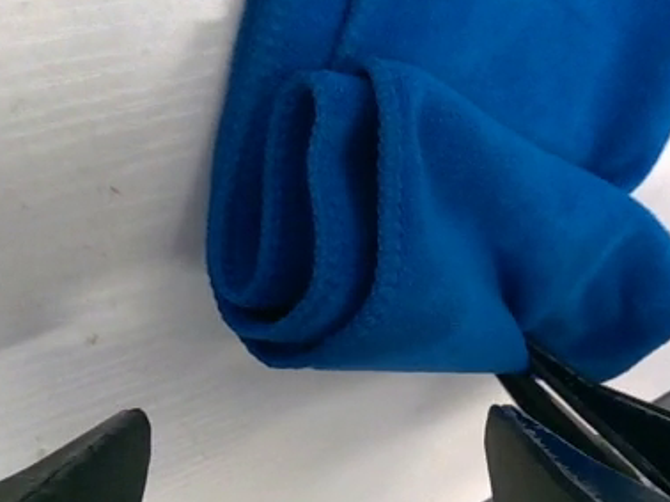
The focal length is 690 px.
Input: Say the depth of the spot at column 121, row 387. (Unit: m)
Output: It's 0.188 m away.
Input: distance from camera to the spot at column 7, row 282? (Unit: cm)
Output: I'd estimate 16.0 cm.
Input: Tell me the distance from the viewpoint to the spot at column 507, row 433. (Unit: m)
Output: Depth: 0.127 m.
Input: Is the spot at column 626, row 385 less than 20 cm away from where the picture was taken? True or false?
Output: False
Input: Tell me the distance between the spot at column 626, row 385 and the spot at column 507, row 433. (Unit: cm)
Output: 25.8 cm or so.
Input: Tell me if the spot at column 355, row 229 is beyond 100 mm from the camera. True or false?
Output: True
